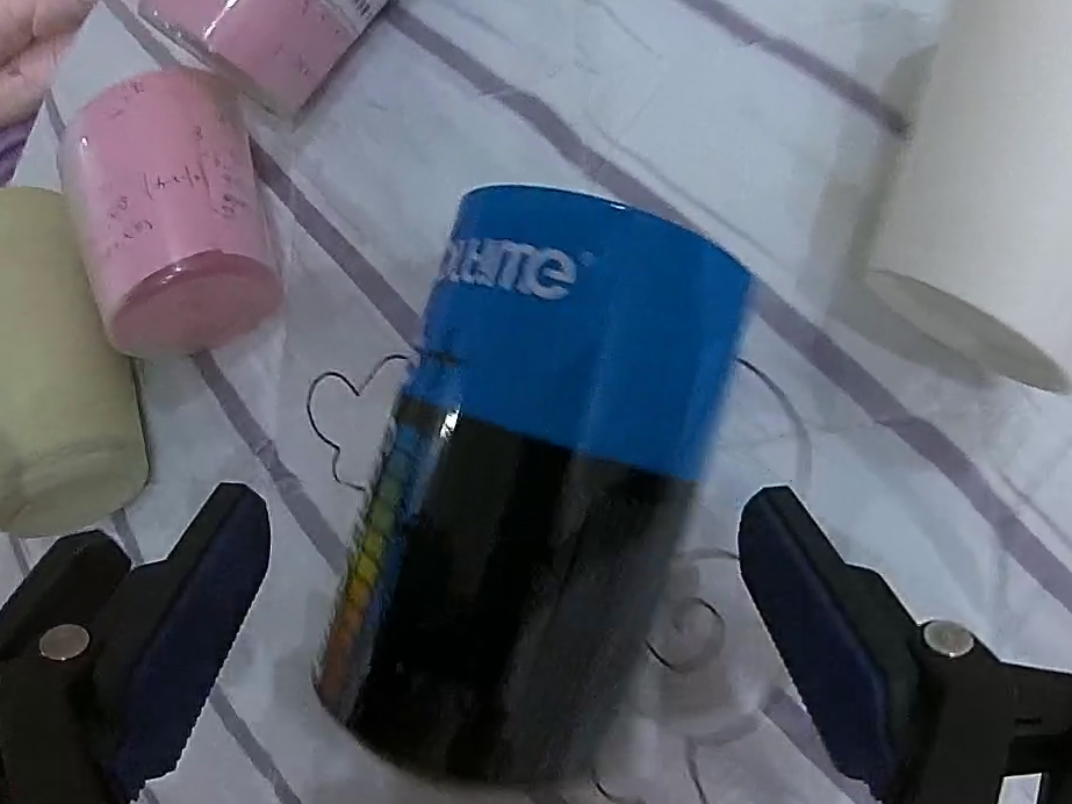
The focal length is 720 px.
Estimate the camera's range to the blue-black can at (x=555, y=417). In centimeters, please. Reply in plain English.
From the viewpoint of this photo, the blue-black can at (x=555, y=417) is 11.5 cm away.

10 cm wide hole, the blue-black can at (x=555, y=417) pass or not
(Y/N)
Y

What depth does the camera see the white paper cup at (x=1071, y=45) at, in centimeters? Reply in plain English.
From the lens, the white paper cup at (x=1071, y=45) is about 9.4 cm away.

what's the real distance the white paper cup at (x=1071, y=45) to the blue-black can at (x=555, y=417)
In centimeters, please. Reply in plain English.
The distance of the white paper cup at (x=1071, y=45) from the blue-black can at (x=555, y=417) is about 11.9 cm.

